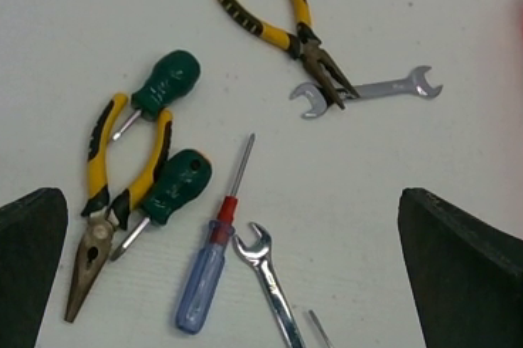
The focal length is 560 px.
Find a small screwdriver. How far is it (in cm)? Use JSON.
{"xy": [202, 280], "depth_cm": 38.6}
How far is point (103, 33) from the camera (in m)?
0.438
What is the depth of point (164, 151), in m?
0.410
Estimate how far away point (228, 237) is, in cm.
40.7
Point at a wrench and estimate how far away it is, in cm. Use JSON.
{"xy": [256, 254], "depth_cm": 41.9}
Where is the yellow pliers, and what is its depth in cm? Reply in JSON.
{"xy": [303, 46], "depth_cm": 49.4}
